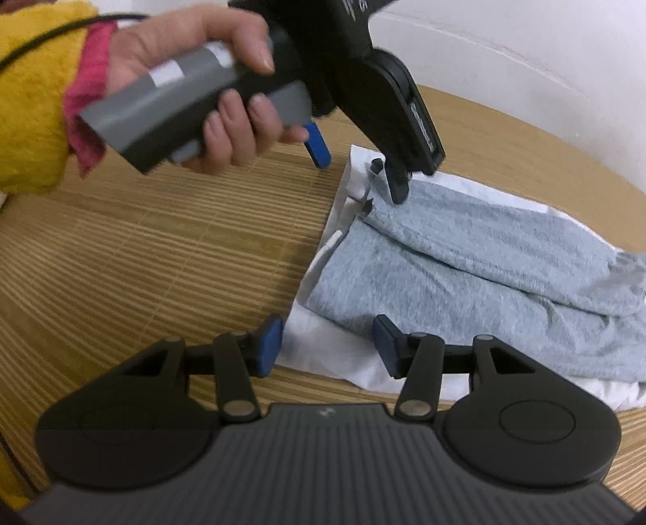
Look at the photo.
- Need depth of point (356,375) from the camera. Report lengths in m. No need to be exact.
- 0.16 metres
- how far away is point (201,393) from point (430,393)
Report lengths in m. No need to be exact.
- 0.12 metres
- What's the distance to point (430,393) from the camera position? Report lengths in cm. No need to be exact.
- 7 centimetres
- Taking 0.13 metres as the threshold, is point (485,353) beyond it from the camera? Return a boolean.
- False
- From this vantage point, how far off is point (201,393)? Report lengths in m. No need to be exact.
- 0.13 metres
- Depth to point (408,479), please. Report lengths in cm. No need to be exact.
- 4 centimetres
